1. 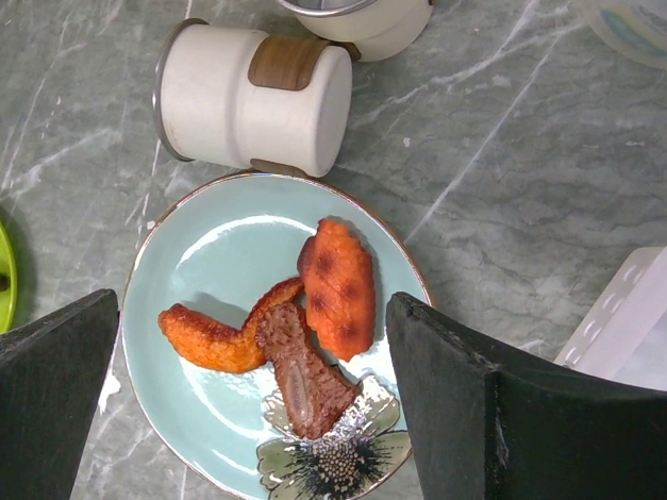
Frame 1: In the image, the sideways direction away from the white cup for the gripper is right.
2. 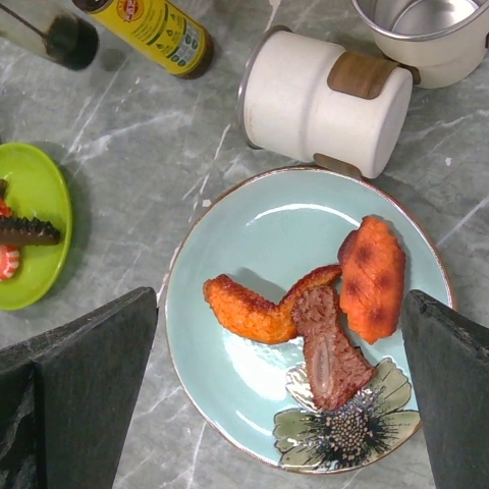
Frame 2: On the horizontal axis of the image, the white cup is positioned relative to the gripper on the right.
